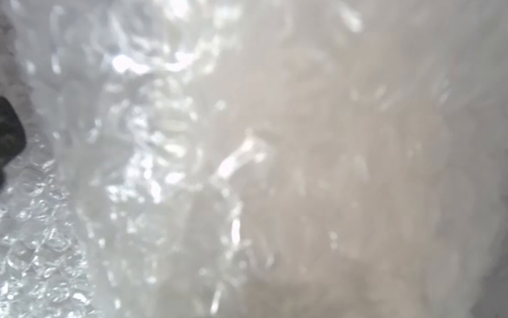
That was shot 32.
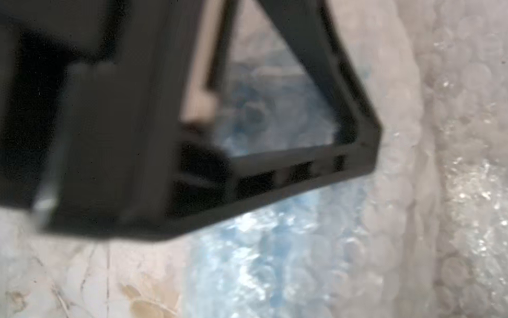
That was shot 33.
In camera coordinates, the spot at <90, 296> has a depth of 20cm.
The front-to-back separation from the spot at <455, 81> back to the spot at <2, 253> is 11cm.
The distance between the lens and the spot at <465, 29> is 14cm.
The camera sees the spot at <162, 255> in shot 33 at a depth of 18cm.
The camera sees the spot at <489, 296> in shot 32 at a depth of 10cm.
